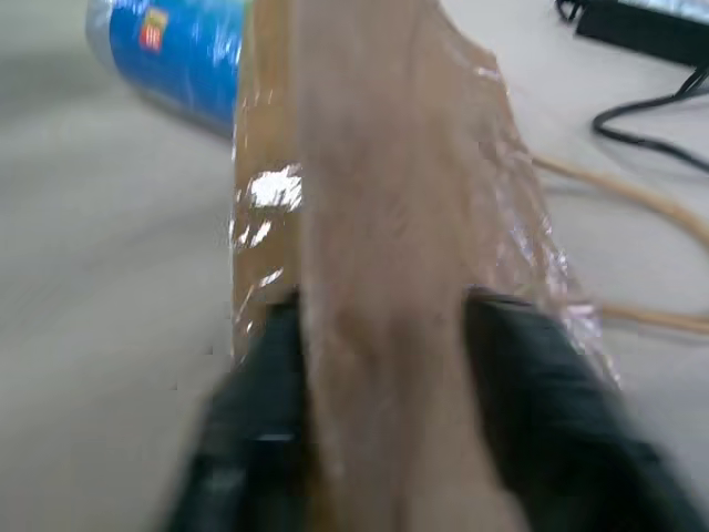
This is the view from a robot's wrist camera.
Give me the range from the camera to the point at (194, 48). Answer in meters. 0.173 m.
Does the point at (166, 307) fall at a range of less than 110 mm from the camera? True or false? False.
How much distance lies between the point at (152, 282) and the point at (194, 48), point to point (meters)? About 0.095 m.
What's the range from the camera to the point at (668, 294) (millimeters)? Roughly 170 mm from the viewpoint.
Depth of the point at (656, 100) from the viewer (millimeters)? It's 257 mm away.
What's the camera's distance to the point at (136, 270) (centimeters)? Around 15.5 cm.
